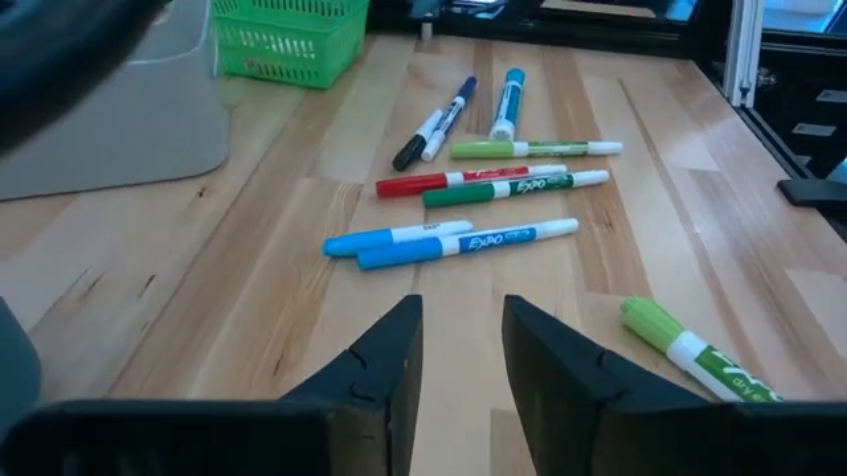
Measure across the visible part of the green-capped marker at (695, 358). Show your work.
Actual size ≈ 1.6 cm
Opposite edges: (687, 371), (707, 344)
Apparent size = √((707 - 687)² + (371 - 344)²) = 34 px
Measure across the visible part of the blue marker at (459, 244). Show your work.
Actual size ≈ 13.9 cm
Opposite edges: (357, 260), (577, 226)
Apparent size = √((577 - 357)² + (260 - 226)²) = 223 px
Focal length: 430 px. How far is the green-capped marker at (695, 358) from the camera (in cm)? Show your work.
Distance = focal length · actual size / apparent size = 430 · 1.6 / 34 = 20.2 cm
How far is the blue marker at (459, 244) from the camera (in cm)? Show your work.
Distance = focal length · actual size / apparent size = 430 · 13.9 / 223 = 26.8 cm
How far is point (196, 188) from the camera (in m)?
0.285
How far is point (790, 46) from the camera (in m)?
0.485
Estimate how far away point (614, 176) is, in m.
0.323
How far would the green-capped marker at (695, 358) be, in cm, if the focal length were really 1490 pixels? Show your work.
Distance = focal length · actual size / apparent size = 1490 · 1.6 / 34 = 70.1 cm
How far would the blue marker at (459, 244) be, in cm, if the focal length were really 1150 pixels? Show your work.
Distance = focal length · actual size / apparent size = 1150 · 13.9 / 223 = 71.7 cm
